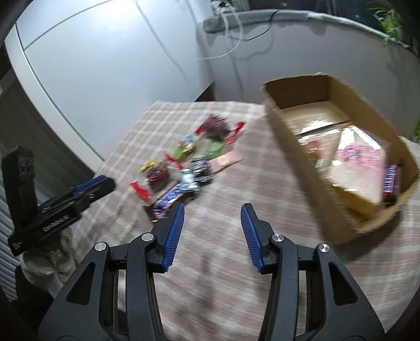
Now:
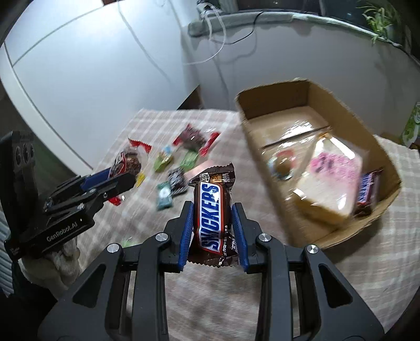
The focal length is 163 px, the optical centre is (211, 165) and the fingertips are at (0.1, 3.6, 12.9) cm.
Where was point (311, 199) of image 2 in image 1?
[344, 186]
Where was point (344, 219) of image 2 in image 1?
[375, 206]
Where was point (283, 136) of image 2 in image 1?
[308, 128]
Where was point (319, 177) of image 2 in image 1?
[348, 165]
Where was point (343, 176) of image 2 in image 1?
[371, 165]
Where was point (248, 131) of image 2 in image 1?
[279, 118]
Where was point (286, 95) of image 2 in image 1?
[309, 89]
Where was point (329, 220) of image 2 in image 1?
[360, 208]
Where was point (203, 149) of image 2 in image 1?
[228, 138]
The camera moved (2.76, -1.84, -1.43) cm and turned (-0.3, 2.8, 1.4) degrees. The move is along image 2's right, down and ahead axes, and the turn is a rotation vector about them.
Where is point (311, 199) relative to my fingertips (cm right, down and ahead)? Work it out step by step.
In image 1: (344, 186)
Lens distortion: too large to triangulate
Estimated depth ≈ 15.0 cm
Right of the camera ≈ 11.0 cm
Down from the camera ≈ 3.7 cm
Offset = (right, down, depth) − fingertips = (11.0, 3.7, 15.0) − (0.1, 3.6, 12.9) = (10.9, 0.1, 2.1) cm
Between the fingers? no
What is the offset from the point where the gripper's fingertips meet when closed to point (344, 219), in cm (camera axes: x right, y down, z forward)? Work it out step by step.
In image 1: (375, 206)
Lens distortion: large, but it mostly cancels out here
Without the rotation = (375, 206) rotated by (0.3, -2.8, -1.4) degrees = (360, 200)
Shift in y = 200 − 219 = -19 px
Pixels from centre = 200 − 165 = 35 px
Depth = (focal length × move down − pixels from centre × move ahead) ÷ shift = (163 × (-1.84) − 35 × (-1.43)) ÷ (-19) = (-299.92 − (-50.05)) ÷ (-19) = -249.87 ÷ (-19) = 13.2 cm
Right of the camera ≈ 15.5 cm
Down from the camera ≈ 6.3 cm
Offset = (right, down, depth) − fingertips = (15.5, 6.3, 13.2) − (0.1, 3.6, 12.9) = (15.4, 2.7, 0.3) cm
Between the fingers? no
